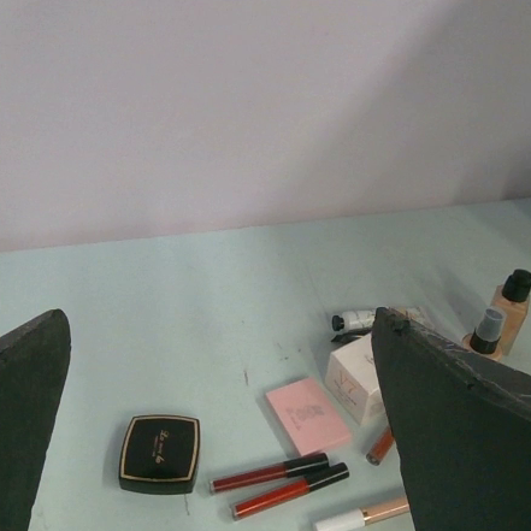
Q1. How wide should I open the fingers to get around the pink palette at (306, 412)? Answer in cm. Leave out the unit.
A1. 4.9

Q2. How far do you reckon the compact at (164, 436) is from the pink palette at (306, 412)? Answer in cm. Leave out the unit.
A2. 13.3

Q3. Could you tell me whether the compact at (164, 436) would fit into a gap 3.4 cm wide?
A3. No

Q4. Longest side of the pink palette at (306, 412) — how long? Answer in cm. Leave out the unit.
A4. 7.2

